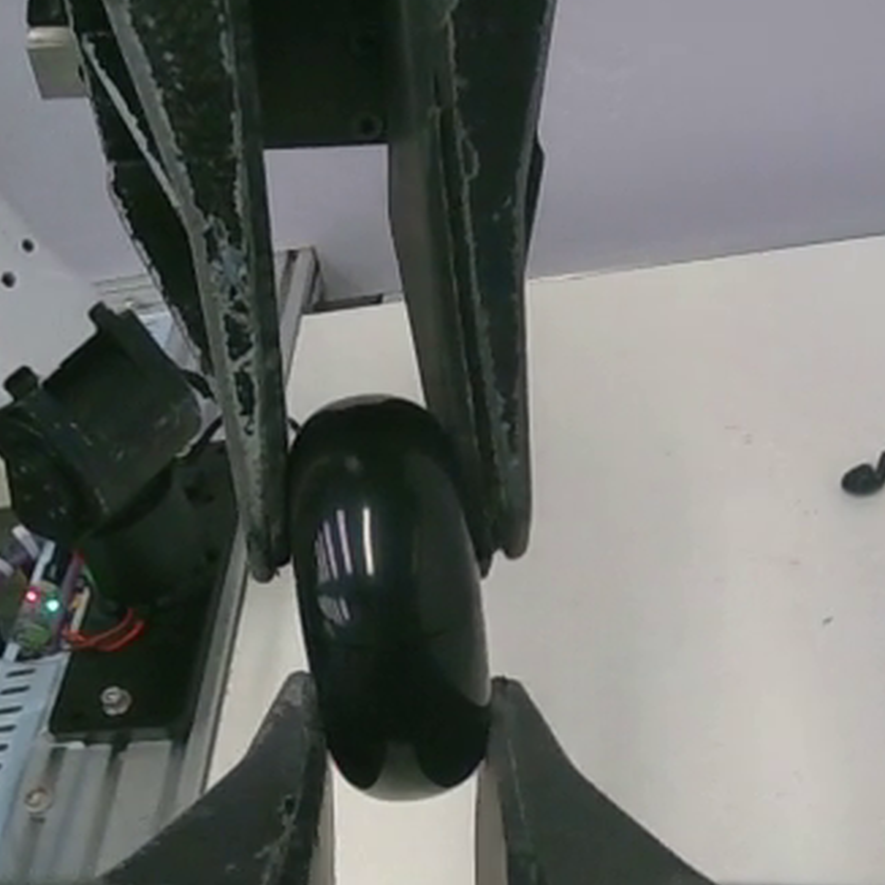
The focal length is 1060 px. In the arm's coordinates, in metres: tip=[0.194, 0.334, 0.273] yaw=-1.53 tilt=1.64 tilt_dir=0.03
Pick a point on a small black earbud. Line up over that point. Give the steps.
Small black earbud: pixel (864, 481)
Going straight down, the gripper lands at: (414, 697)
Gap right in the picture ≈ 0.164 m
Gap up in the picture ≈ 0.281 m
Picture right, in the arm's axes = (cos(yaw), sin(yaw)) = (cos(-1.53), sin(-1.53)) = (0.041, -0.999)
Picture up, in the arm's axes = (-sin(yaw), cos(yaw)) = (0.999, 0.041)
Move = gap right × picture right + gap up × picture up = 0.164 × (0.041, -0.999) + 0.281 × (0.999, 0.041) = (0.287, -0.152) m
Goal = tip + move = (0.194, 0.334) + (0.287, -0.152) = (0.481, 0.182) m
Distance to move = √(0.287² + (-0.152)²) = 0.325 m
Lined up already (within 0.02 m)? 0.325 ≥ 0.02, so no
